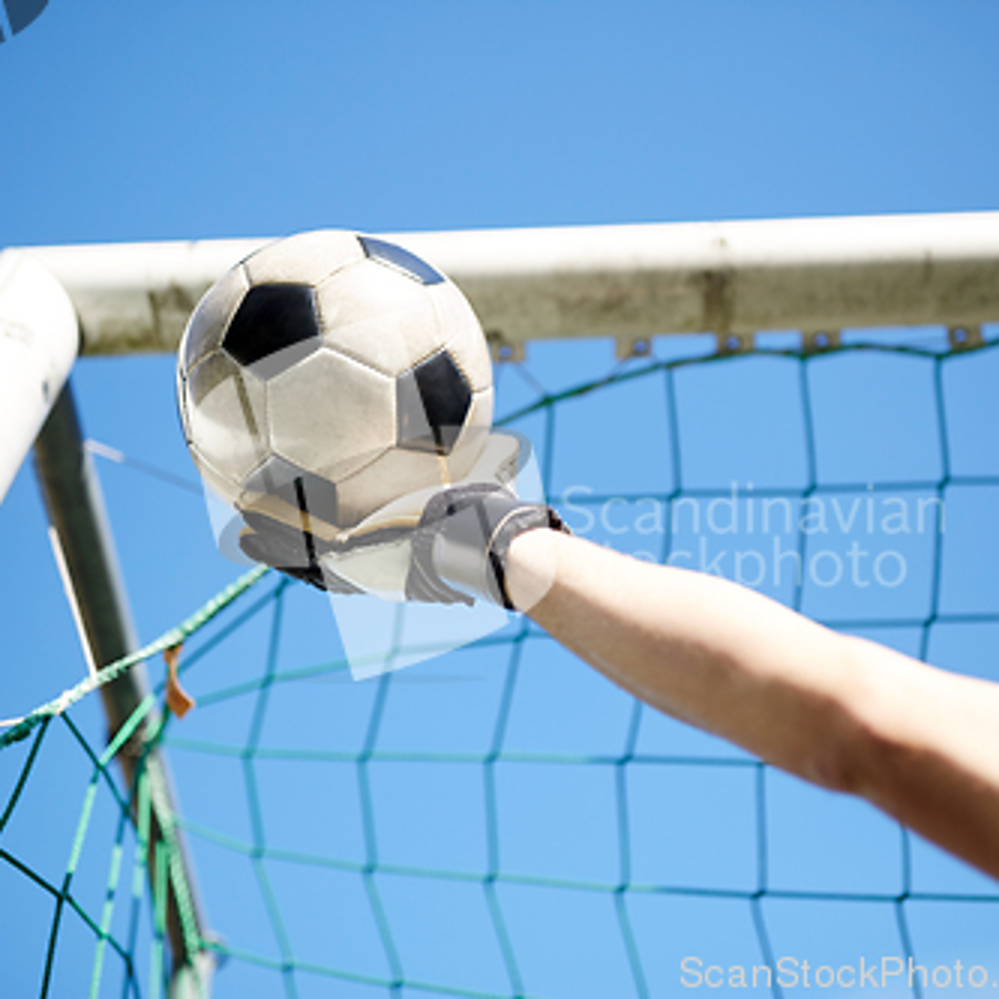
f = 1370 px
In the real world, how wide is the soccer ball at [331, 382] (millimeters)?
220 mm
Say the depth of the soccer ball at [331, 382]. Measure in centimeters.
94.7 cm
